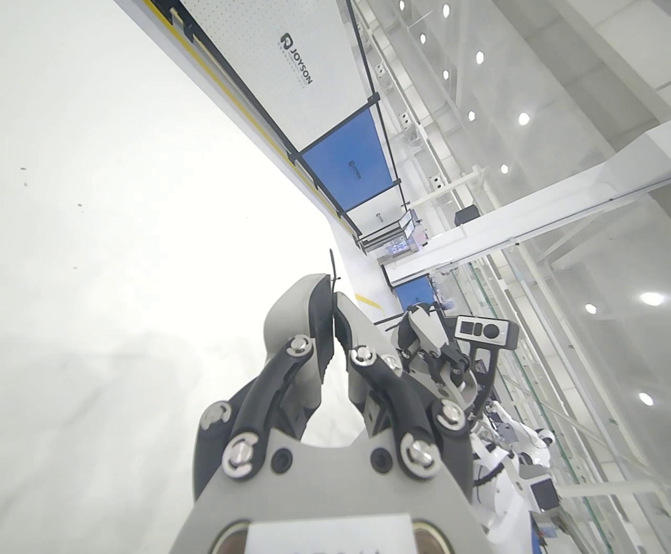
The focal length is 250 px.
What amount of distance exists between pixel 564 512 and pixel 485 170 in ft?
20.92

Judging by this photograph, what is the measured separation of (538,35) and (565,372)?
5613mm

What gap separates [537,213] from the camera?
3440 mm

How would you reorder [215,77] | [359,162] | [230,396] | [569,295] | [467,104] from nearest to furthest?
[230,396], [215,77], [359,162], [569,295], [467,104]

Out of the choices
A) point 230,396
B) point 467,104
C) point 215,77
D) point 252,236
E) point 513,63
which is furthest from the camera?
point 467,104

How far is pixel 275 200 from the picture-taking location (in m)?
0.46

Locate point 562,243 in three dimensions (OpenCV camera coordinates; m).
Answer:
(4.096, -0.903, 4.184)

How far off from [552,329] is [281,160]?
544.9 cm

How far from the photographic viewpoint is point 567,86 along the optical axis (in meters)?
3.25

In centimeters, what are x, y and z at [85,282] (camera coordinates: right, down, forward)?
(-16.5, -0.7, 15.4)

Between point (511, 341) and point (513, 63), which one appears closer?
point (511, 341)

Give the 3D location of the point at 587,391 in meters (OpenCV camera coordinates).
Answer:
(4.436, 1.708, 4.024)

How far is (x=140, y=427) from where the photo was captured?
0.496ft

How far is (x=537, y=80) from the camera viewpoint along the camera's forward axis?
3515mm

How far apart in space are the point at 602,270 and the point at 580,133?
2073mm

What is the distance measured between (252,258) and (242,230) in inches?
1.71

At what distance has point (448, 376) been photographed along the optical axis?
9.56 inches

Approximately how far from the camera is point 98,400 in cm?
13.9

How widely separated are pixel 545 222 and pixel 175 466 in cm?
464.8

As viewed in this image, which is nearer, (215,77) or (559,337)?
(215,77)

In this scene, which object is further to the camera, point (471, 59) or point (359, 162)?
point (471, 59)

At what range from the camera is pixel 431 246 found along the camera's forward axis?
14.028 feet

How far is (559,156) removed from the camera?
3.64 m
